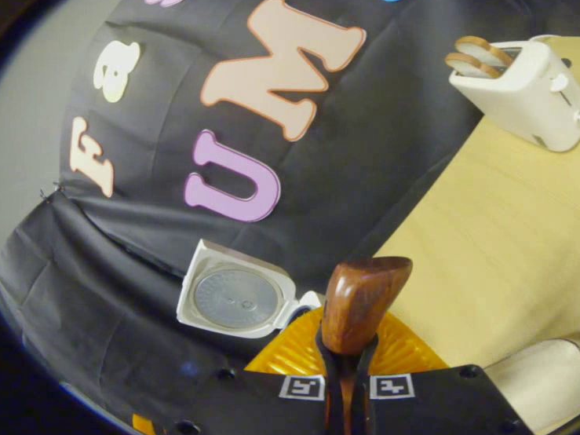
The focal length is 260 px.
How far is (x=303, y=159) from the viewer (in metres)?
0.62

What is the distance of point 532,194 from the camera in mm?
248

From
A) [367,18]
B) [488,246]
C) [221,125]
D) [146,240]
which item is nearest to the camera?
[488,246]

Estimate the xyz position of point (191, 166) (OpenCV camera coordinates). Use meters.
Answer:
(-0.286, -0.157, 0.668)

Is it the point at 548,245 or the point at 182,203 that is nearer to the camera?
the point at 548,245

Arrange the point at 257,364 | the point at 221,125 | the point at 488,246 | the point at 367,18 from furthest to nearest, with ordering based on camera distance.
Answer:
the point at 221,125 > the point at 367,18 > the point at 488,246 > the point at 257,364

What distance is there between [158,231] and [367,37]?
91.1 centimetres

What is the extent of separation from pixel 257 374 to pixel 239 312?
0.47 meters

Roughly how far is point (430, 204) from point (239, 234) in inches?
21.61

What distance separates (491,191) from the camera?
0.34 metres

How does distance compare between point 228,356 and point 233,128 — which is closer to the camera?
point 233,128

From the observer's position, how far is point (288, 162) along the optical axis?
627 millimetres

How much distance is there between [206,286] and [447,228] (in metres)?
0.49

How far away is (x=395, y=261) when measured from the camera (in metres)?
0.09

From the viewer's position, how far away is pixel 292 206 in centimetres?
69.2

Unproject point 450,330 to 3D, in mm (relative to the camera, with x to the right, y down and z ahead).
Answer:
(235, 210, 297)

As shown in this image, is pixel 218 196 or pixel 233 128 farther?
pixel 218 196

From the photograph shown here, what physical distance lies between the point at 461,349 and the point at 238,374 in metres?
0.36

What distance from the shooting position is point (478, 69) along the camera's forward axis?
8.87 inches

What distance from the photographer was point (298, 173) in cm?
63.9

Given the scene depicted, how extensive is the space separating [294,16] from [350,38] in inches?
6.04

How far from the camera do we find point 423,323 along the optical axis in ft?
1.18

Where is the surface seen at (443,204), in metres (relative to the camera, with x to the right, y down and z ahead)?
(0.319, -0.028, 0.457)
